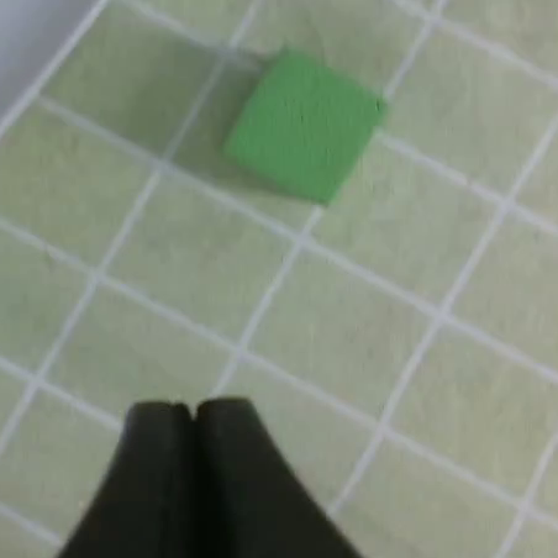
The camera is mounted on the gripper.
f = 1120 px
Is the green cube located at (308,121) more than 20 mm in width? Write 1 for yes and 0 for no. 1
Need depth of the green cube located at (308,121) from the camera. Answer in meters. 0.305
